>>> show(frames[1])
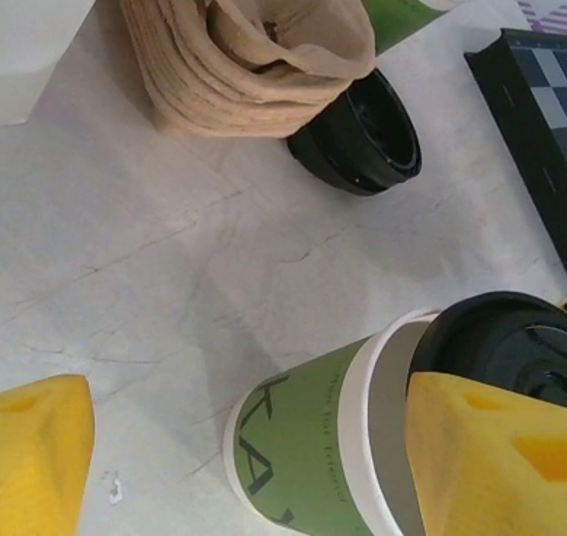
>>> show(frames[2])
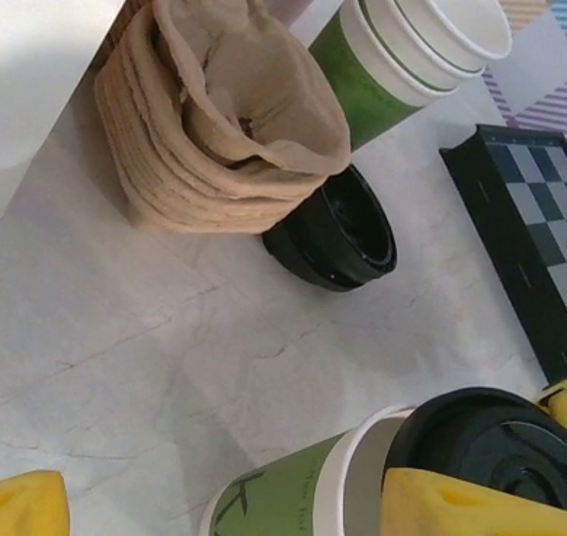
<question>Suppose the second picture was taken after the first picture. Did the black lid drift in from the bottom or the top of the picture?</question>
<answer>the top</answer>
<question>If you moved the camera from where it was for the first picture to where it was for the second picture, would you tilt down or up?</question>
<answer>up</answer>
